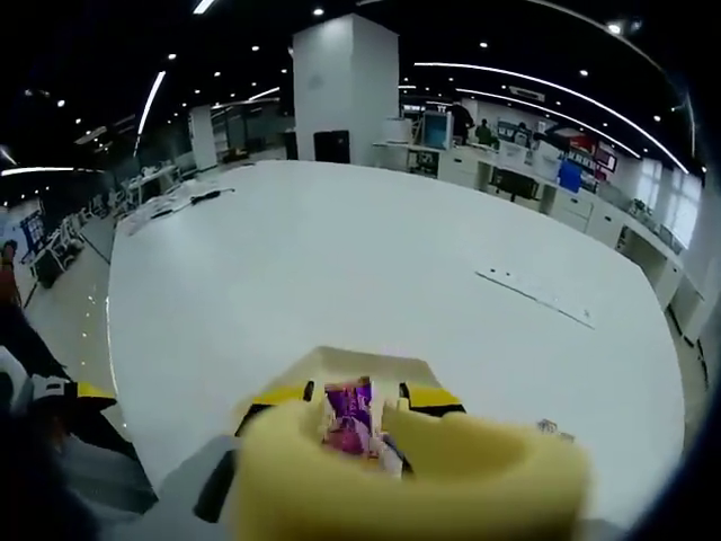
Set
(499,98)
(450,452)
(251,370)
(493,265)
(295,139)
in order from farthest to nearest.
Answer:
(499,98), (295,139), (493,265), (251,370), (450,452)

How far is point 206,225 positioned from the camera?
0.597 meters

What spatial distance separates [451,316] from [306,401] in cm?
28.1

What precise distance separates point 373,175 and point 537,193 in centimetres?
260.8

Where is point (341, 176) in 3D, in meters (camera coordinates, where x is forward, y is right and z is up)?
(0.969, -0.066, 0.437)

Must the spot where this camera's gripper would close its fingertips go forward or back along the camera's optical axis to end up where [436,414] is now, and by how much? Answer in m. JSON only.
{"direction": "back", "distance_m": 0.050}

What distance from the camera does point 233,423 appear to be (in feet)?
0.636

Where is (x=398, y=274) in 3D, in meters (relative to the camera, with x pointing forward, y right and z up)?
(0.399, 0.069, 0.004)

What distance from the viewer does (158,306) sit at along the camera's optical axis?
0.328 metres

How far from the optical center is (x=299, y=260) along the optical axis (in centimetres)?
43.5

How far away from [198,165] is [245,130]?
1.617 m

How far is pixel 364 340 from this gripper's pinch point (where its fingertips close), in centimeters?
16.4

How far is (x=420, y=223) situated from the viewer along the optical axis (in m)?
0.562

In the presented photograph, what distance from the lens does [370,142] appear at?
2.597m

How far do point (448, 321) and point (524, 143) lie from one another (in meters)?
5.933

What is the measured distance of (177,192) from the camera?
952 millimetres

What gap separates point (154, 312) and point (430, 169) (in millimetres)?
3446

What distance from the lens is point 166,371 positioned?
9.00 inches

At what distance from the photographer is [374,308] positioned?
13.25 inches

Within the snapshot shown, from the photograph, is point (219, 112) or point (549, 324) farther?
point (219, 112)

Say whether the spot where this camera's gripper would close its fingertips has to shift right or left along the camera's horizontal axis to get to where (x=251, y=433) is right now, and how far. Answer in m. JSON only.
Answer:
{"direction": "left", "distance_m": 0.043}

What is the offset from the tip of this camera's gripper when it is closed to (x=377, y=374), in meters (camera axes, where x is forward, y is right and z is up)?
(0.108, 0.010, -0.047)

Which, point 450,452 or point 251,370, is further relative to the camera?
point 251,370

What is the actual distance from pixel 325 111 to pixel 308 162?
1686 millimetres

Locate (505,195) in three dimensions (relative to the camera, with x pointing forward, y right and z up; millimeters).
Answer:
(2558, 1942, 1071)

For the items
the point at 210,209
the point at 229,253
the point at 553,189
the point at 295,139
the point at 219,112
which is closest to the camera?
the point at 229,253

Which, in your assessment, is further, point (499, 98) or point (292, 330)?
point (499, 98)
